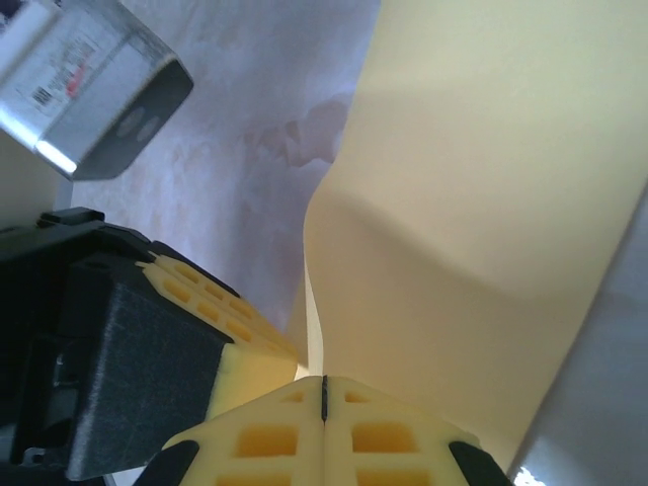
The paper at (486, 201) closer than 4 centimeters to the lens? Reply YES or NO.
NO
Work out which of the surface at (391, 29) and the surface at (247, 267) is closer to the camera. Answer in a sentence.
It looks like the surface at (391, 29) is nearer.
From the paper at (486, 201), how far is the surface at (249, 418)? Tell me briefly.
About 8 centimeters.
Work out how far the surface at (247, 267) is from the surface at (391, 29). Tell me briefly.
About 12 centimeters, straight-line.
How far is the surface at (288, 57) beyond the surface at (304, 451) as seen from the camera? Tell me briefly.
12 centimeters.
